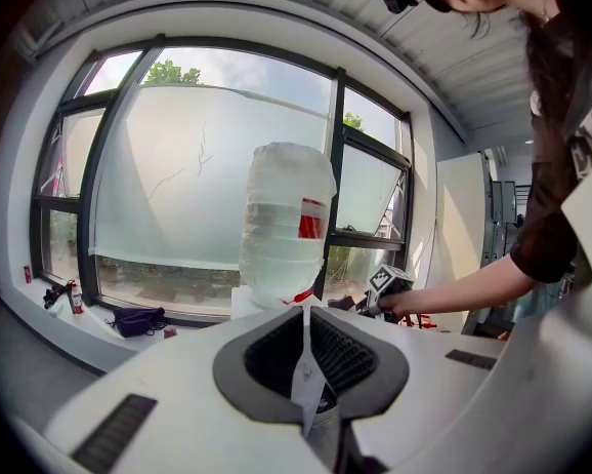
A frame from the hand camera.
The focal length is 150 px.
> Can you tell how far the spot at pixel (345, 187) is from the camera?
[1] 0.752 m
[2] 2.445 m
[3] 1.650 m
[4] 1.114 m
[4] 1.114 m
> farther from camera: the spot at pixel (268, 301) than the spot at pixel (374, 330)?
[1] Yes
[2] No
[1] Yes
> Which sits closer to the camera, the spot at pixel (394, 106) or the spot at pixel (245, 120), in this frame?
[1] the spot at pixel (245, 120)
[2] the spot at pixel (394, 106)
[1] the spot at pixel (245, 120)
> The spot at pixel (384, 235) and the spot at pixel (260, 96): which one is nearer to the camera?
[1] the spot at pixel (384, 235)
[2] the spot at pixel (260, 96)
[2] the spot at pixel (260, 96)
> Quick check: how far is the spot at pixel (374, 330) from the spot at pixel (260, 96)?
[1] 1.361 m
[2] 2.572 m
[1] 1.361 m
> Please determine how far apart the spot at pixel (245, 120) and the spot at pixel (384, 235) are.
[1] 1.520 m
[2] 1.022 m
[1] 1.520 m
